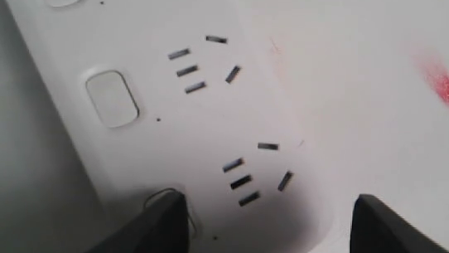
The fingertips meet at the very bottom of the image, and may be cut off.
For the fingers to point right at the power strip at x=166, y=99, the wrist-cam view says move up.
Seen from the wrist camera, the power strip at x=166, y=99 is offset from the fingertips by 0.033 meters to the left.
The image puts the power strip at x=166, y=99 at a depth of 0.131 meters.
